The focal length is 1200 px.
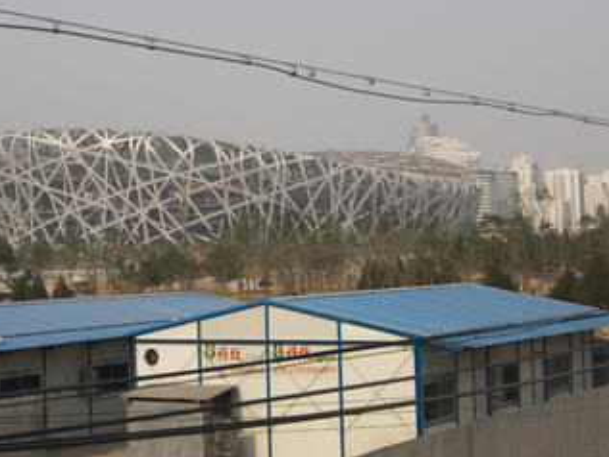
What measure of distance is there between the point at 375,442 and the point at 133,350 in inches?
237

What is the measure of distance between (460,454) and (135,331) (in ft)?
34.6

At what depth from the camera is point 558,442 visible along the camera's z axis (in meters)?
21.1

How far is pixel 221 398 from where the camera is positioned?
2236 cm

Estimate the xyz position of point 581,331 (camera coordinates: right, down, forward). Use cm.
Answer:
(624, 231, 2746)

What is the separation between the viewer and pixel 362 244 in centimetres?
7849

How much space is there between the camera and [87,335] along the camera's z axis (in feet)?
87.8

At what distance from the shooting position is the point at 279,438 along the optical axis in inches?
897

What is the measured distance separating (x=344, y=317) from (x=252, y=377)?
2446 millimetres

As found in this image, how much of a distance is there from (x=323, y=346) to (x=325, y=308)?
1.57m

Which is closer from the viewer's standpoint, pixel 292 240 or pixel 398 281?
pixel 398 281

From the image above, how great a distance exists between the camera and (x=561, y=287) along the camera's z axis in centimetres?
5153

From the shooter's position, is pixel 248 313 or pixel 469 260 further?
pixel 469 260

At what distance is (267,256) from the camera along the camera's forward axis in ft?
228

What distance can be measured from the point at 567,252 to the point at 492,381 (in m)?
46.9

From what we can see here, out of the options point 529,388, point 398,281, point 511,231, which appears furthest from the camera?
point 511,231

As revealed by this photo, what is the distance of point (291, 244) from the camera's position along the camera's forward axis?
238 feet

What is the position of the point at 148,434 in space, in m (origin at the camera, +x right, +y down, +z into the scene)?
(-0.83, 1.10, 6.47)

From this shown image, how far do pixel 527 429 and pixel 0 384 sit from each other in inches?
439

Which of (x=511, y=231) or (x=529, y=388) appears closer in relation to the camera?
(x=529, y=388)

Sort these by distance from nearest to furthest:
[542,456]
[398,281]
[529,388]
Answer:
[542,456] < [529,388] < [398,281]

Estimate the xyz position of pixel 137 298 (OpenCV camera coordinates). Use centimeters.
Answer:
(-476, 199, 3428)

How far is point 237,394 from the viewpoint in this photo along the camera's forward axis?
23038 millimetres
